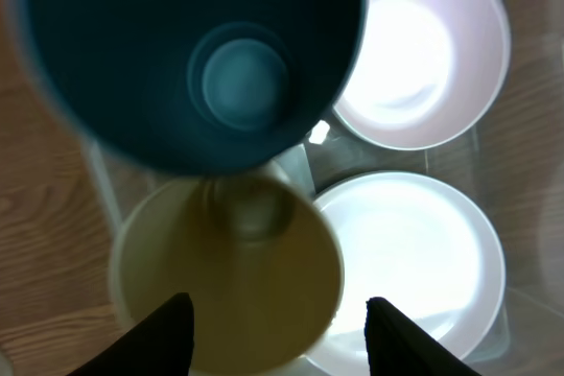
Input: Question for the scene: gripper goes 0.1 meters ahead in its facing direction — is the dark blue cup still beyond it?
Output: yep
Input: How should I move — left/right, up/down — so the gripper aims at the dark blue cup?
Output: left by 0.060 meters and up by 0.035 meters
